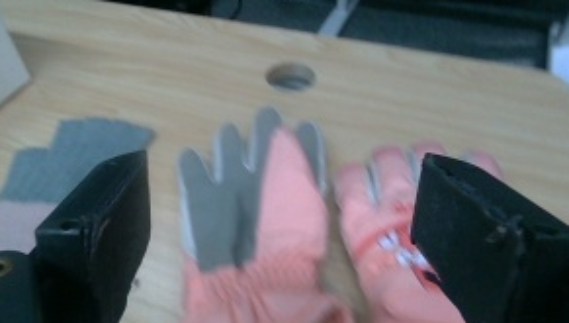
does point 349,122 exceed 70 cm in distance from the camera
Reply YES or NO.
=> NO
